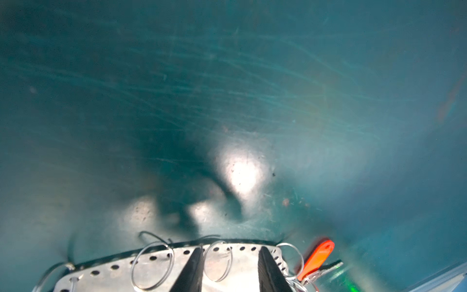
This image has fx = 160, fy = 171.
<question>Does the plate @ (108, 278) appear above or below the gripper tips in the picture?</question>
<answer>below</answer>
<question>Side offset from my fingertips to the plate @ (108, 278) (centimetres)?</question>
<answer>left by 6.9 centimeters</answer>
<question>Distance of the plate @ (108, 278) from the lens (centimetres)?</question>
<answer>roughly 9.4 centimeters</answer>
